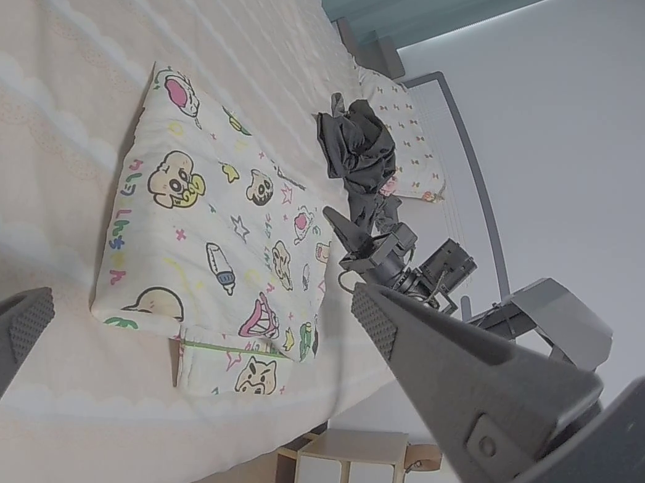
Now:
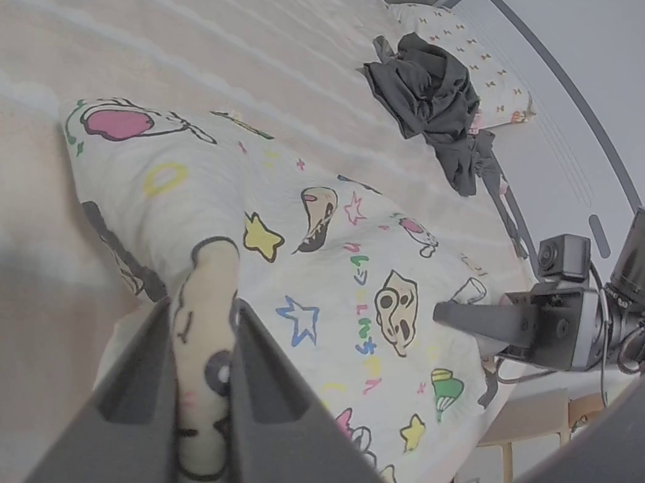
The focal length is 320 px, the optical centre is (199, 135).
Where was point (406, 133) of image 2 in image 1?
[331, 174]
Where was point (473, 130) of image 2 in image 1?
[384, 191]
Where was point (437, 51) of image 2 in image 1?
[377, 122]
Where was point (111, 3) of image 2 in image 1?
[179, 17]
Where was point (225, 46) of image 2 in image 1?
[235, 72]
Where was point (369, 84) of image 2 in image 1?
[316, 129]
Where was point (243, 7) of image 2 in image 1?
[252, 43]
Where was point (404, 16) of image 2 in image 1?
[366, 80]
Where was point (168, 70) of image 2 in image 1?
[203, 79]
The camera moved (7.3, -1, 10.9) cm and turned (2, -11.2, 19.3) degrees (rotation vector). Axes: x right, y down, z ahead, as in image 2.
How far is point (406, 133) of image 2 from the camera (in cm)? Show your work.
Same point in image 1: (331, 174)
Lens distortion: too large to triangulate
Depth ≈ 44.6 cm
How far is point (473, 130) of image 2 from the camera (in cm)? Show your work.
Same point in image 1: (384, 191)
Lens distortion: too large to triangulate
Depth ≈ 68.2 cm
